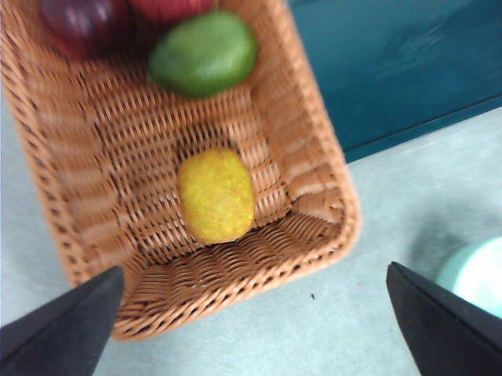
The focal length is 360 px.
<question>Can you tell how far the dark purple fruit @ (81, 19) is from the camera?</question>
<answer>~237 mm</answer>
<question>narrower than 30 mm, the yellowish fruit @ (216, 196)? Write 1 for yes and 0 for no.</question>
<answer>0</answer>
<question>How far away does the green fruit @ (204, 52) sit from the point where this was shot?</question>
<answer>~251 mm</answer>
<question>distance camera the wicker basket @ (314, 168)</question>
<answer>~268 mm</answer>
